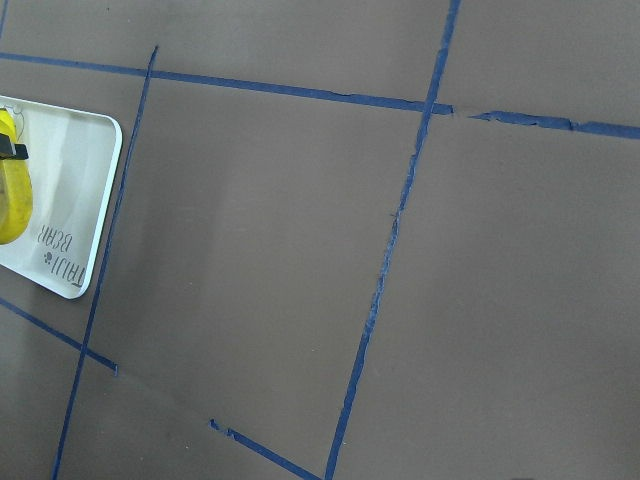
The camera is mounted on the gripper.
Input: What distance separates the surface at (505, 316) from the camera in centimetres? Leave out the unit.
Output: 40.7
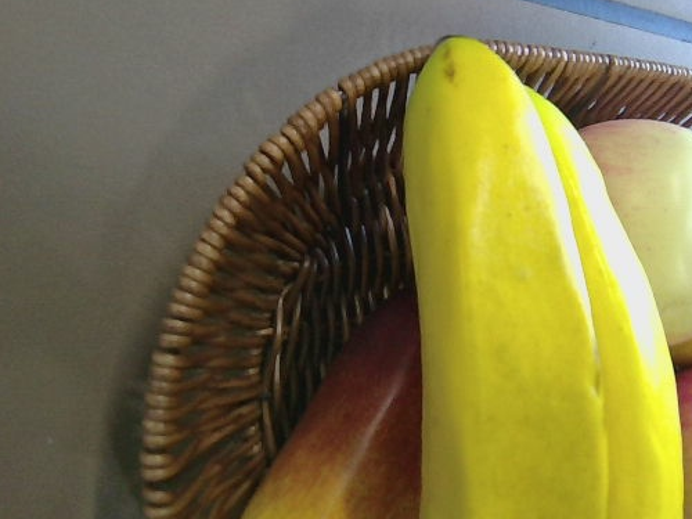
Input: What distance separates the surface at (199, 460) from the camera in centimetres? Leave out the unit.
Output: 18.1
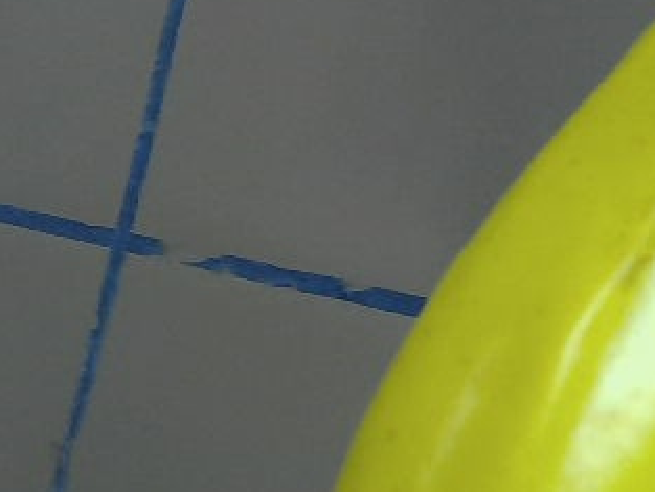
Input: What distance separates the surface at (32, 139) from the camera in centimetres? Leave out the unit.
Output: 53.2
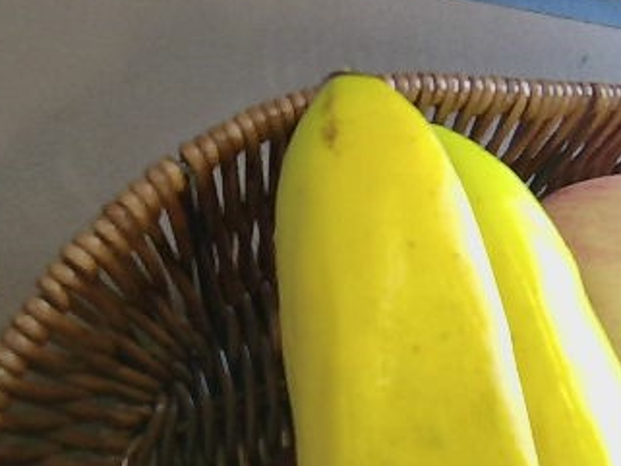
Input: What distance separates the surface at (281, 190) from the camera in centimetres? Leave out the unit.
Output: 16.4
